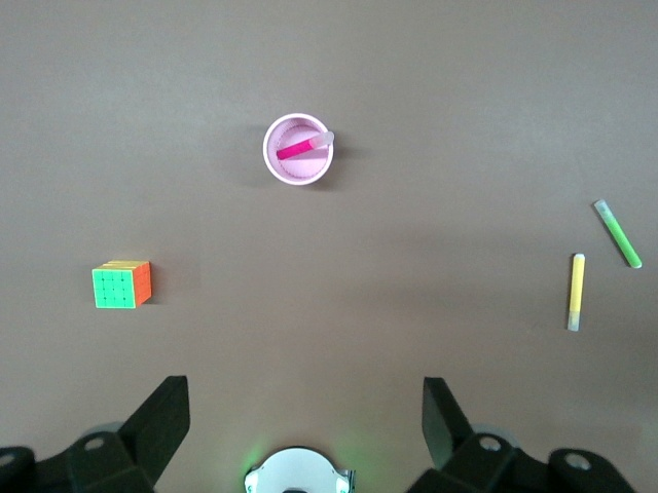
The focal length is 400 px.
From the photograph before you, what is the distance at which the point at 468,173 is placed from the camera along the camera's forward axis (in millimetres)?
620

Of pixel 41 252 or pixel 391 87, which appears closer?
pixel 391 87

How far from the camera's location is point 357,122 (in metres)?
0.602

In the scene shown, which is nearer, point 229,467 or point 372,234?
point 372,234

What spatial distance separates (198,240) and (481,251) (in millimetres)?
455

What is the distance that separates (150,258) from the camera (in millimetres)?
639

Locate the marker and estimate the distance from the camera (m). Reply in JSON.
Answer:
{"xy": [297, 150], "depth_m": 0.555}

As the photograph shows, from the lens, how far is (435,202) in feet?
2.061

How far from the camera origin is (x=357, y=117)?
600mm

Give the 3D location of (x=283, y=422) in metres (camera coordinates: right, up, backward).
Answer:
(-0.086, -0.305, -0.703)

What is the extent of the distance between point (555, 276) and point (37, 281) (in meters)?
0.850

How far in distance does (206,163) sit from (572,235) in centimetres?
59.4

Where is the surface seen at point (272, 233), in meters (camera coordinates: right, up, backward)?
(-0.093, 0.027, -0.634)

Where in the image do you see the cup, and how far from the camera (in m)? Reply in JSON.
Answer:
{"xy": [268, 152], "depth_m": 0.532}

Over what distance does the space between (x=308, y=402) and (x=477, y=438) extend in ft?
2.063

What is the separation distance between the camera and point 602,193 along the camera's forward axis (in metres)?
0.629

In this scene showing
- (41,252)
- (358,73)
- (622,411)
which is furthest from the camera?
(622,411)

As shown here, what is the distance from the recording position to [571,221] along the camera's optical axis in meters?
0.638

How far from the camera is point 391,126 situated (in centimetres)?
60.3
